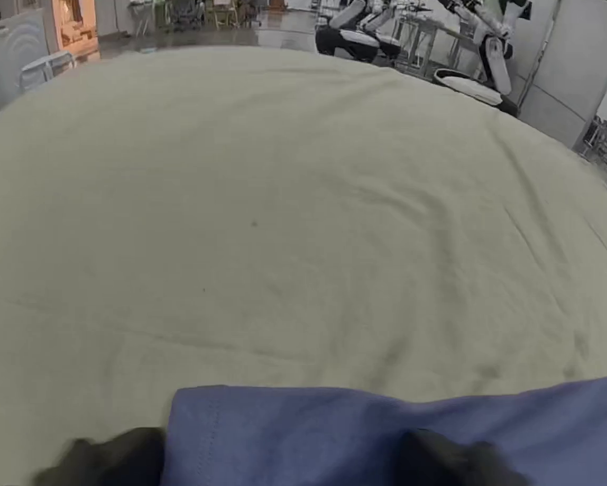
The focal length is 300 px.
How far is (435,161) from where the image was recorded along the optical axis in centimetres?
27.2

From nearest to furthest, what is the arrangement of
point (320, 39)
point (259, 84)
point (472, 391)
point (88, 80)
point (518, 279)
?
1. point (472, 391)
2. point (518, 279)
3. point (259, 84)
4. point (88, 80)
5. point (320, 39)

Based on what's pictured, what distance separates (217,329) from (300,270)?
0.050 meters

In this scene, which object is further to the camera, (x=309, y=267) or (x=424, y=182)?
(x=424, y=182)

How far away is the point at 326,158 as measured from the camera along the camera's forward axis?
0.763ft

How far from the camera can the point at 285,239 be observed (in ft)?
0.524

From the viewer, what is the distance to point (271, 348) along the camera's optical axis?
11.4cm

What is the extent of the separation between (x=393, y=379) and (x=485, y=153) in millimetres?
350

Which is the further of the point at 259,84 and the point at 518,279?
the point at 259,84

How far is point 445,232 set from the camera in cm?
18.9

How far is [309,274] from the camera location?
0.473ft

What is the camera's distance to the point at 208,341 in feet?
0.367

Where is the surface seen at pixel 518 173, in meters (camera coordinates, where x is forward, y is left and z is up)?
(0.324, -0.277, 0.101)

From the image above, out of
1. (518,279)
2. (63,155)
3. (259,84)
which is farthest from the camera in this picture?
(259,84)

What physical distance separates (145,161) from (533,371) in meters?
0.289

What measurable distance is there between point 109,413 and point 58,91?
2.101 feet

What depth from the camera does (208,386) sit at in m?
0.098

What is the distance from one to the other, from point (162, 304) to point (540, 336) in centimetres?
20.8

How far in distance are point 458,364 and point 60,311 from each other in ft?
0.623

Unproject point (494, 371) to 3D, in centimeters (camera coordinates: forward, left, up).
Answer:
(11.8, -9.5, -5.8)

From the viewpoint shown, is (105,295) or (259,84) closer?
(105,295)

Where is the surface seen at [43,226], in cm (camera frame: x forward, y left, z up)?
(14.8, 16.7, 1.9)

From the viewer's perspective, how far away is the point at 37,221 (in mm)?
151
